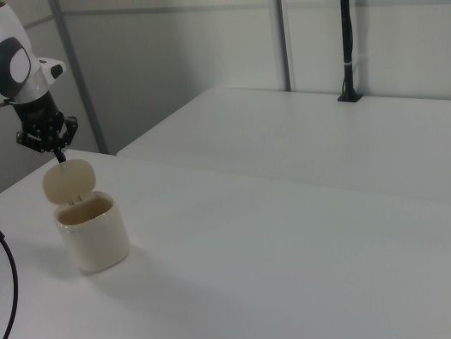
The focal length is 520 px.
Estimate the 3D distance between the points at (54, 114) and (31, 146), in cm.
9.9
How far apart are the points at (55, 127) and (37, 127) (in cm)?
3.4
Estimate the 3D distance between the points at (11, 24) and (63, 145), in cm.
28.7
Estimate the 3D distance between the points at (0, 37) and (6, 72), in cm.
6.8
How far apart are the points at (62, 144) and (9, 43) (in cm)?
27.7
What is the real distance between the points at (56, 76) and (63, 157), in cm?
18.7
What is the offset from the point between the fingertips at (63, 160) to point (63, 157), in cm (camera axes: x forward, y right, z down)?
-1.7, 0.7, -0.4
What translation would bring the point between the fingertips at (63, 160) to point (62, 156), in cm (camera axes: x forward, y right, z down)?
-2.1, 0.6, -0.8
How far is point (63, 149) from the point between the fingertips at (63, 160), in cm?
3.6
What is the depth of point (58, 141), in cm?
111.2
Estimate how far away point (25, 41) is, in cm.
94.6
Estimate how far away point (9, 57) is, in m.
0.87
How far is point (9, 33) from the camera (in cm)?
90.6
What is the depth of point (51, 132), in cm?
108.8
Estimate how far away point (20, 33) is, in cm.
93.2
